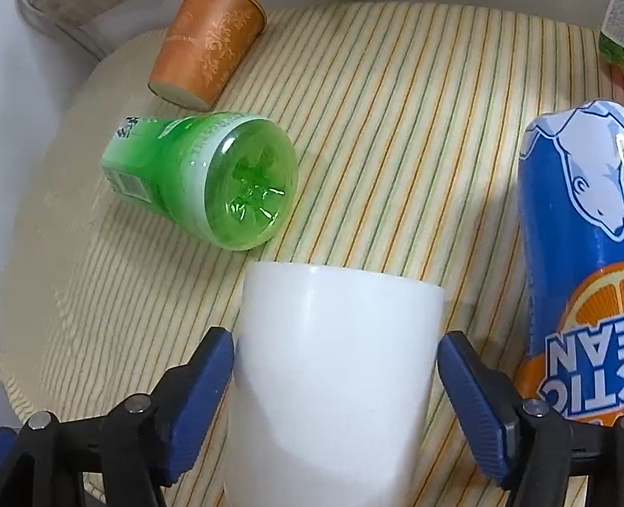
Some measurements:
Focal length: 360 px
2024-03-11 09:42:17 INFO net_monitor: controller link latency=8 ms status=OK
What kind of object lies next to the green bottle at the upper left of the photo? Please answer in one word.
Cup
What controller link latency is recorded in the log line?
The recorded controller link latency is 8 ms.
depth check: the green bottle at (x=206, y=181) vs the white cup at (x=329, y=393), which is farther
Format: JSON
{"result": "green bottle"}
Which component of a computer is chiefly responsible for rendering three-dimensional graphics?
The graphics processing unit
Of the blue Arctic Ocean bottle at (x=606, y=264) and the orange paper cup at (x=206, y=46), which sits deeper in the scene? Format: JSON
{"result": "orange paper cup"}
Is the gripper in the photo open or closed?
Open, around a white object
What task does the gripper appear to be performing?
Grasping a white cylindrical object
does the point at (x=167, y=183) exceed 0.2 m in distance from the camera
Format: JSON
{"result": false}
